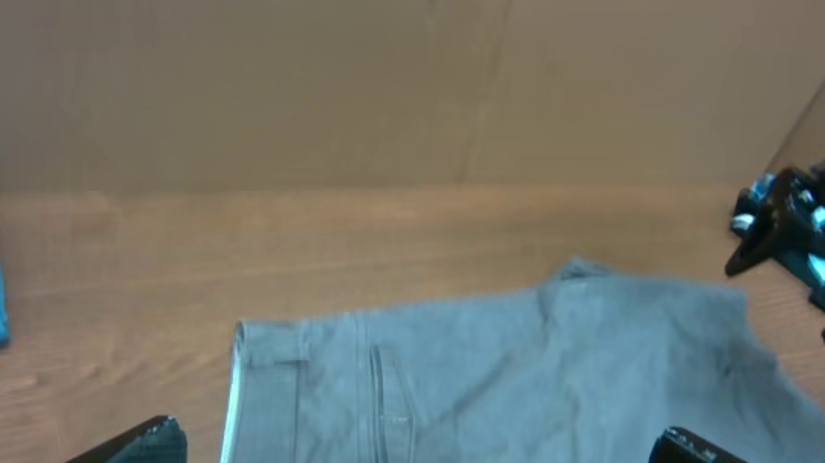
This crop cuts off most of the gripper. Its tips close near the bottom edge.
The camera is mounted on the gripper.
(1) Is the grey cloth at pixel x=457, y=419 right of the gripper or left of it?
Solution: right
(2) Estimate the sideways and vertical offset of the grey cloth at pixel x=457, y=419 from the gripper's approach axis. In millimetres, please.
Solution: right 29, down 202
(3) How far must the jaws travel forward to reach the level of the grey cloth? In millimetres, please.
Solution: 223
